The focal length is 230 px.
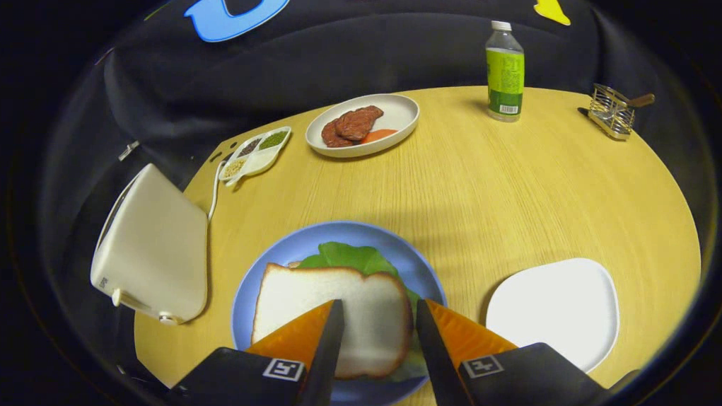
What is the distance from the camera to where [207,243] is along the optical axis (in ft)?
1.00

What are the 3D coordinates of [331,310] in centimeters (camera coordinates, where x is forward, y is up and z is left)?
(13.4, -7.8, 2.1)

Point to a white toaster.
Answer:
[152,252]

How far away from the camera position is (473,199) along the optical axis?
235mm

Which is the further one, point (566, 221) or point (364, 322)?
point (566, 221)

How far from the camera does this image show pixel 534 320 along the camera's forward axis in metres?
0.12

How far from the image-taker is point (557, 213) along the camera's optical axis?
186 millimetres

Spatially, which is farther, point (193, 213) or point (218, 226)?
point (218, 226)

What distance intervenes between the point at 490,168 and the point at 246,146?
49.6cm

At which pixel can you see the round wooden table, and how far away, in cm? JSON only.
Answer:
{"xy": [488, 185], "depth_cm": 24.1}

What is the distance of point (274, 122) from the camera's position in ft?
1.87

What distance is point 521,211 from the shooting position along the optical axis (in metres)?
0.20

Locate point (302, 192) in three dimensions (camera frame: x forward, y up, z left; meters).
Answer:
(0.321, 0.017, 0.083)

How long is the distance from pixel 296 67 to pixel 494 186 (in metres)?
0.54

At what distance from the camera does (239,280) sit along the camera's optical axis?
24.1cm

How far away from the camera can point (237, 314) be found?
0.554ft

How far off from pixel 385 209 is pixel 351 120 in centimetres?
20.4

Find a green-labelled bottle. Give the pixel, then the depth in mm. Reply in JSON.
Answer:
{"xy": [505, 72], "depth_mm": 237}

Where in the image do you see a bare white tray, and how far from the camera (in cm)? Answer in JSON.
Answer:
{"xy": [555, 305], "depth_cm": 12.4}

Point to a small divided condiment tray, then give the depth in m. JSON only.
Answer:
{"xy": [256, 152], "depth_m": 0.428}

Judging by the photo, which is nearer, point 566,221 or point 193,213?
point 566,221

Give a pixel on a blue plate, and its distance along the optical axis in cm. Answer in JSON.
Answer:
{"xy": [246, 297], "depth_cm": 18.3}

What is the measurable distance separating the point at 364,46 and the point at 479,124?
341mm
